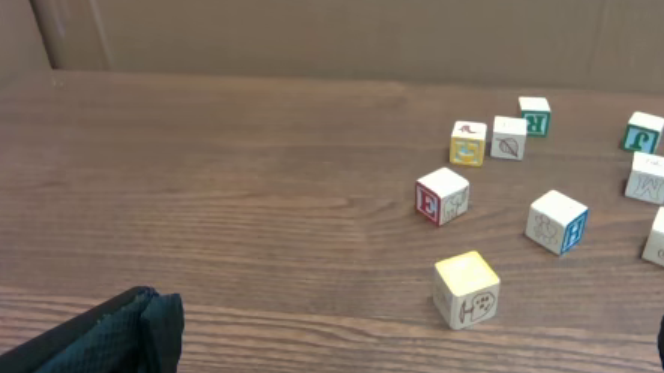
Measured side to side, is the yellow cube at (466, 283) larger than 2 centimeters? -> Yes.
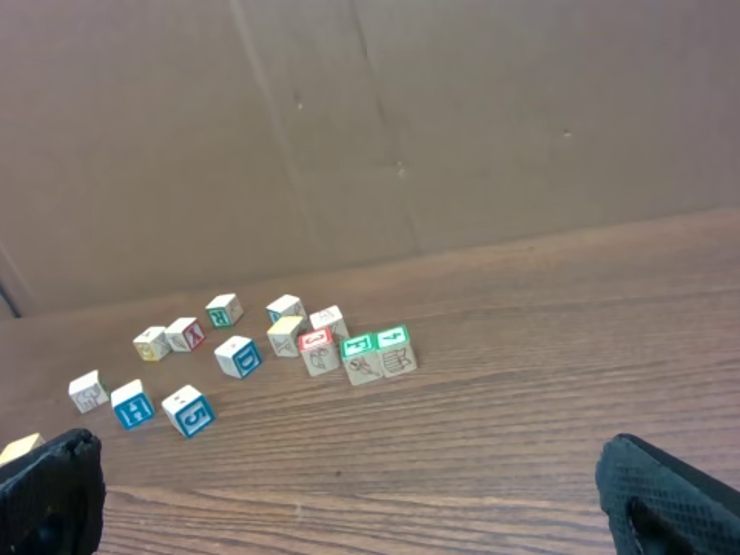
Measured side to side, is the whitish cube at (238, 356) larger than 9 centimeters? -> No.
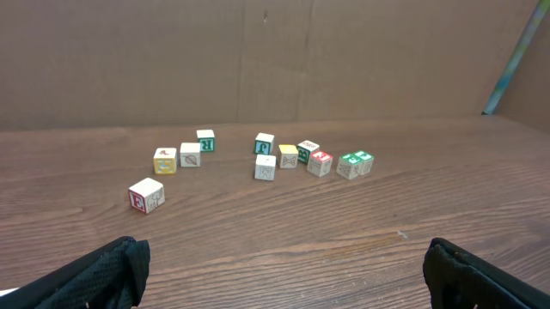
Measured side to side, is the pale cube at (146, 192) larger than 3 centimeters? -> Yes.
